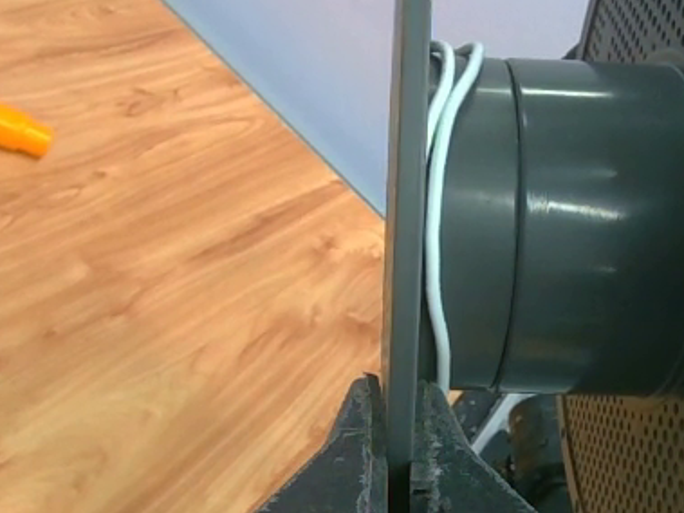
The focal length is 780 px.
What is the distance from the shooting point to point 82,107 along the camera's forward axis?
752 mm

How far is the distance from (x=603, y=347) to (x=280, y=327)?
0.55 meters

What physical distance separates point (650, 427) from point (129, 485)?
435 mm

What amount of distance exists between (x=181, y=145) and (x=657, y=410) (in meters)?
0.68

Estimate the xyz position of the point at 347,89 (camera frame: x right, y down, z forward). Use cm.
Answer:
(0.9, -19.8, 94.9)

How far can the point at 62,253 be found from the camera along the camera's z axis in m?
0.63

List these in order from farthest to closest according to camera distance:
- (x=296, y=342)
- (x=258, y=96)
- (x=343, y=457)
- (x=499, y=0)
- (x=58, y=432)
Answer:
(x=258, y=96), (x=499, y=0), (x=296, y=342), (x=58, y=432), (x=343, y=457)

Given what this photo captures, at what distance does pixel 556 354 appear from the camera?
6.34 inches

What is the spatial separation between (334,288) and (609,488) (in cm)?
59.0

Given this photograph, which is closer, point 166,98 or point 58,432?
point 58,432

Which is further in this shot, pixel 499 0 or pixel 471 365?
pixel 499 0

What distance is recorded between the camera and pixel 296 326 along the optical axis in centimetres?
71.0

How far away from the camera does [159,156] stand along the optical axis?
0.76 m

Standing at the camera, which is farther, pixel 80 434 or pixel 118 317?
pixel 118 317

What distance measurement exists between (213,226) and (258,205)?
7.0cm

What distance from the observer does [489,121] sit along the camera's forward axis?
0.16 meters

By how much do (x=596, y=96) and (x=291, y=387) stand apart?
20.73 inches

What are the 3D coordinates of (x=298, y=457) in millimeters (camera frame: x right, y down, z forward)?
(-34, 160, 615)

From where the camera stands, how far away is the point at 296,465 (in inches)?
23.97

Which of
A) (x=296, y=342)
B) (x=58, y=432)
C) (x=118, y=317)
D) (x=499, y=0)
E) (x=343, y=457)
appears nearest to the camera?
(x=343, y=457)

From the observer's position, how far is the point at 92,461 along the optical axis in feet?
1.73

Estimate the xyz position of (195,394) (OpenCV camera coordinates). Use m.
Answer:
(-0.111, 0.107, 0.605)

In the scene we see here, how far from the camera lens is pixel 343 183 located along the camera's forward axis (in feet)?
2.95
